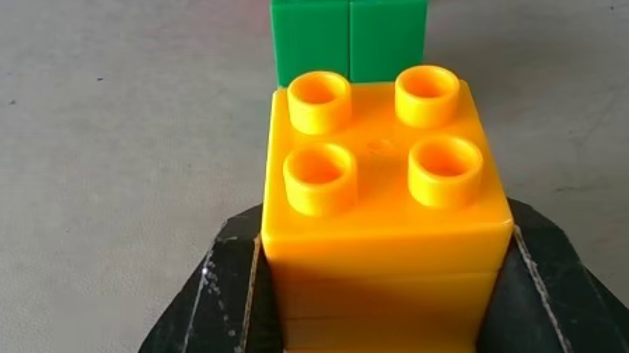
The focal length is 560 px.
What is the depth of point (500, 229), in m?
0.070
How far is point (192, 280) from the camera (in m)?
0.072
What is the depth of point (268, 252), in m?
0.073
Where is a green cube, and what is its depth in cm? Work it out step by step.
Location: (388, 0)
Opposite edges: (350, 3), (425, 0)
Size in the image = √((425 - 350)² + (3 - 0)²) = 75 px
Actual size ≈ 1.6 cm
Distance = focal length × actual size / size in the image = 560 × 1.6 / 75 = 11.9 cm
